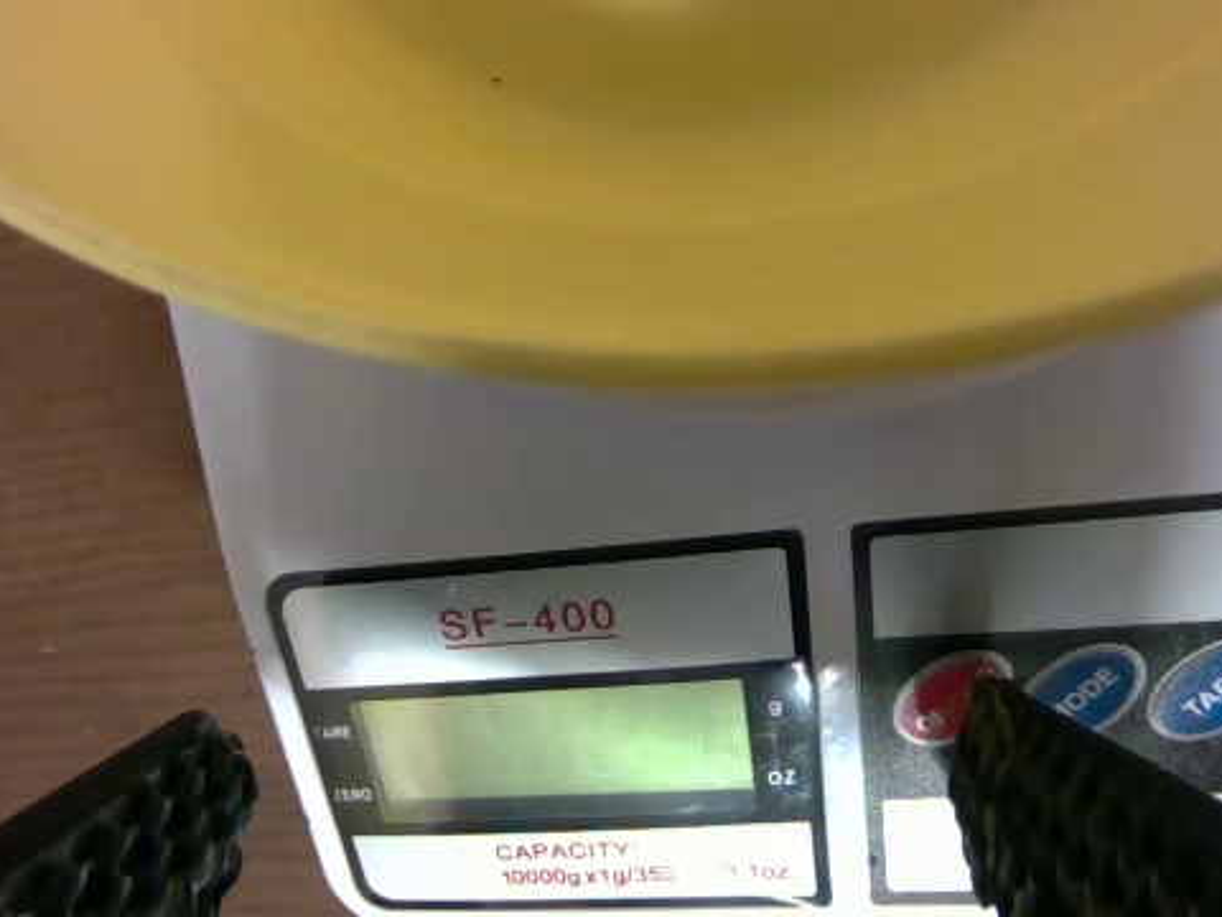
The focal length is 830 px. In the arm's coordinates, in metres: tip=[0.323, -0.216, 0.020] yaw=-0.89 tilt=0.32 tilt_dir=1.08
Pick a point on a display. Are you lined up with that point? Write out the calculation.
Display: pixel (548, 747)
Going straight down, the gripper lands at: (597, 709)
Offset right in the image ≈ -0.006 m
Offset up in the image ≈ -0.006 m
Image right, in the arm's axes = (cos(yaw), sin(yaw)) = (cos(-0.89), sin(-0.89)) = (0.629, -0.777)
Image up, in the arm's axes = (-sin(yaw), cos(yaw)) = (0.777, 0.629)
Move = offset right × image right + offset up × image up = -0.006 × (0.629, -0.777) + (-0.006) × (0.777, 0.629) = (-0.008, 0.001) m
Goal = tip + move = (0.323, -0.216) + (-0.008, 0.001) = (0.315, -0.215) m
Distance to move = √((-0.008)² + 0.001²) = 0.008 m
Lined up (within 0.02 m)? 0.008 < 0.02, so yes
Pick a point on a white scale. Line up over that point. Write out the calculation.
White scale: pixel (535, 459)
Going straight down, the gripper lands at: (597, 709)
Offset right in the image ≈ -0.006 m
Offset up in the image ≈ 0.033 m
Image right, in the arm's axes = (cos(yaw), sin(yaw)) = (cos(-0.89), sin(-0.89)) = (0.629, -0.777)
Image up, in the arm's axes = (-sin(yaw), cos(yaw)) = (0.777, 0.629)
Move = offset right × image right + offset up × image up = -0.006 × (0.629, -0.777) + 0.033 × (0.777, 0.629) = (0.022, 0.025) m
Goal = tip + move = (0.323, -0.216) + (0.022, 0.025) = (0.345, -0.191) m
Distance to move = √(0.022² + 0.025²) = 0.033 m
Already lined up (within 0.02 m)? 0.033 ≥ 0.02, so no
